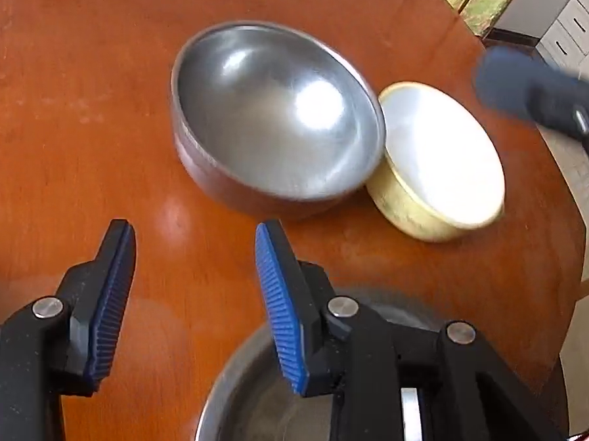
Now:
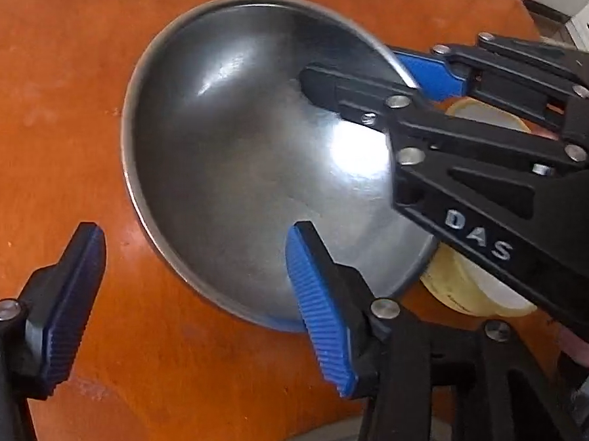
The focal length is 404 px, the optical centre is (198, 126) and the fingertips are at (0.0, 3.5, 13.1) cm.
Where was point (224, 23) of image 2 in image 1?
[220, 41]
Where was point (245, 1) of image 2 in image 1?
[237, 25]
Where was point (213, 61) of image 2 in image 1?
[215, 65]
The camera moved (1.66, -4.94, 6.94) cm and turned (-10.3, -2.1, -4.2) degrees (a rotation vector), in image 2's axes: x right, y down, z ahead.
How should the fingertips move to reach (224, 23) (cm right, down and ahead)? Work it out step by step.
In image 1: (220, 41)
Lens distortion: small
Without the rotation = (220, 41) rotated by (10.3, 2.1, 4.2) degrees = (246, -36)
Shift in y = -36 − 23 = -59 px
Pixels from centre = -36 − 126 = -162 px
Depth = (focal length × move down − pixels from centre × move ahead) / shift = (404 × (-4.94) − (-162) × 6.94) / (-59) = (-1995.76 − (-1124.28)) / (-59) = -871.48 / (-59) = 14.8 cm
Right of the camera = (x − centre x) × depth / focal length = (224 − 198) × 14.8 / 404 = 1.0 cm
Down from the camera = (y − centre y) × depth / focal length = (23 − 126) × 14.8 / 404 = -3.8 cm
From the fingertips = (right, down, depth) − fingertips = (1.0, -3.8, 14.8) − (0.0, 3.5, 13.1) = (1.0, -7.3, 1.7) cm
Would the fingertips close on that exact spot? no
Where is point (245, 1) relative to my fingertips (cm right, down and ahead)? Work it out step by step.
In image 1: (237, 25)
Lens distortion: small
Without the rotation = (237, 25) rotated by (10.3, 2.1, 4.2) degrees = (266, -53)
Shift in y = -53 − 1 = -54 px
Pixels from centre = -53 − 126 = -179 px
Depth = (focal length × move down − pixels from centre × move ahead) / shift = (404 × (-4.94) − (-179) × 6.94) / (-54) = (-1995.76 − (-1242.26)) / (-54) = -753.5 / (-54) = 14.0 cm
Right of the camera = (x − centre x) × depth / focal length = (245 − 198) × 14.0 / 404 = 1.6 cm
Down from the camera = (y − centre y) × depth / focal length = (1 − 126) × 14.0 / 404 = -4.3 cm
From the fingertips = (right, down, depth) − fingertips = (1.6, -4.3, 14.0) − (0.0, 3.5, 13.1) = (1.6, -7.8, 0.9) cm
Would the fingertips close on that exact spot? no
